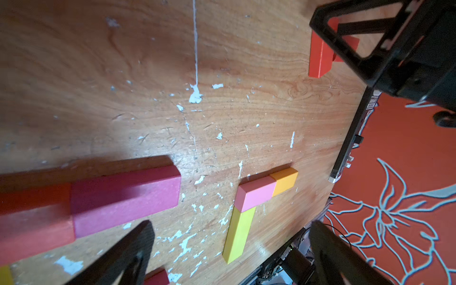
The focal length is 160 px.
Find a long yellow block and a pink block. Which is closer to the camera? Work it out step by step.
Long yellow block: pixel (241, 219), depth ≈ 20.4 cm
Pink block: pixel (111, 200), depth ≈ 9.5 cm
Comparison: 9.5 < 20.4
Answer: pink block
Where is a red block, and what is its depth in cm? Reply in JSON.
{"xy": [320, 60], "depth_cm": 18.3}
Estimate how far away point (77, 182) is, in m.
0.091
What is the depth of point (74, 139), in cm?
8.6
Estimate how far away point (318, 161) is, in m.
0.347
